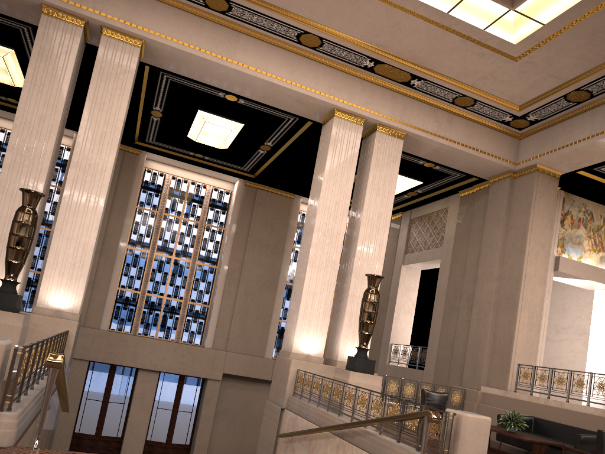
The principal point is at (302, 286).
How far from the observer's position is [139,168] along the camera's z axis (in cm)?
1626

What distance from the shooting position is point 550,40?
30.3 ft

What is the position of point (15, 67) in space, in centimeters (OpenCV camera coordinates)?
(-668, -510, 1212)

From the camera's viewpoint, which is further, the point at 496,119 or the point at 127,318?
the point at 127,318

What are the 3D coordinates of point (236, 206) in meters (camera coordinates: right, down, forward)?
(-2.20, -2.68, 17.26)

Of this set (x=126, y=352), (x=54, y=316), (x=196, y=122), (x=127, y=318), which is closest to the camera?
(x=54, y=316)

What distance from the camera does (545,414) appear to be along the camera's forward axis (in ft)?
33.1

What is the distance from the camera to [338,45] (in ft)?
34.1

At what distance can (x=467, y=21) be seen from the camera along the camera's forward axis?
913 centimetres

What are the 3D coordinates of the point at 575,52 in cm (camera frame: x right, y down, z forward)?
(496, -424, 944)

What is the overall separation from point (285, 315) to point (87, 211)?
979 centimetres

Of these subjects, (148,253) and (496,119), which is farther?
(148,253)

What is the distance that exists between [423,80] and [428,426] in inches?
322

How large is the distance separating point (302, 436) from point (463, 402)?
483 cm

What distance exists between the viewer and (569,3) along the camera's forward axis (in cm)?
828

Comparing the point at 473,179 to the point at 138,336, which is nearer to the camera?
the point at 473,179

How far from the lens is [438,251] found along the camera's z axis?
15.3 m

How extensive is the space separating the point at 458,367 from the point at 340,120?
22.1 feet

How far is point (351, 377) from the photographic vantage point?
9234 mm

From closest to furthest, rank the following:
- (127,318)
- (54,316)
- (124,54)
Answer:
1. (54,316)
2. (124,54)
3. (127,318)

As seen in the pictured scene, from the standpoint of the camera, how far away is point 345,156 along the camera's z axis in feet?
36.7

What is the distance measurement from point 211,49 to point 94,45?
7.84 feet

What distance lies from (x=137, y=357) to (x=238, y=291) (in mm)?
3755
